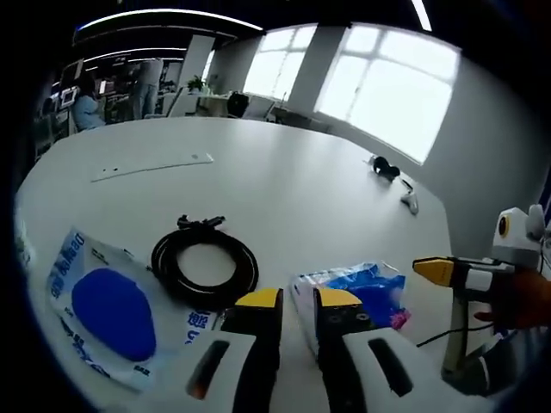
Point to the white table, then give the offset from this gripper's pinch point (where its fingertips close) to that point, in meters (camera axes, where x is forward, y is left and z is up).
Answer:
(284,181), offset (0.274, 0.017, 0.118)

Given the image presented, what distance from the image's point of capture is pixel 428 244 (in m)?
0.388

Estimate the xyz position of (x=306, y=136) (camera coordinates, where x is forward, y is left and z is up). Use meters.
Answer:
(1.003, -0.074, 0.441)

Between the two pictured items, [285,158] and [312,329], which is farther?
[285,158]

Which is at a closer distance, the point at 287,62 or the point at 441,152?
the point at 441,152

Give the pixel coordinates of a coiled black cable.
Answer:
[205, 267]

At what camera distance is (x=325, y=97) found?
2.355 metres

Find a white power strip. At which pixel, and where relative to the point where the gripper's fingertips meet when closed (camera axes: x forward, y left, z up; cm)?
[153,165], offset (16.2, 28.7, 14.6)

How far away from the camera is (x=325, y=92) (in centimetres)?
231.2

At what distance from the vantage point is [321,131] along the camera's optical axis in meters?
2.287

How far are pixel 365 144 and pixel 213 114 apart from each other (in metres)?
3.327

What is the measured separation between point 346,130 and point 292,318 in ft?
8.134

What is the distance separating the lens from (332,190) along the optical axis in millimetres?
442

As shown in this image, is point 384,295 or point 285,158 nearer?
point 384,295

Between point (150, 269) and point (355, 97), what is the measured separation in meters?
2.660

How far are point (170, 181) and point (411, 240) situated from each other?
52.7 centimetres

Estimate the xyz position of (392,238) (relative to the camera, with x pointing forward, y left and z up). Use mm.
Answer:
(346, -211, -58)

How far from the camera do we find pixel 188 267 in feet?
0.534

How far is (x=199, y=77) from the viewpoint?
7.829 ft

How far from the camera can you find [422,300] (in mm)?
216
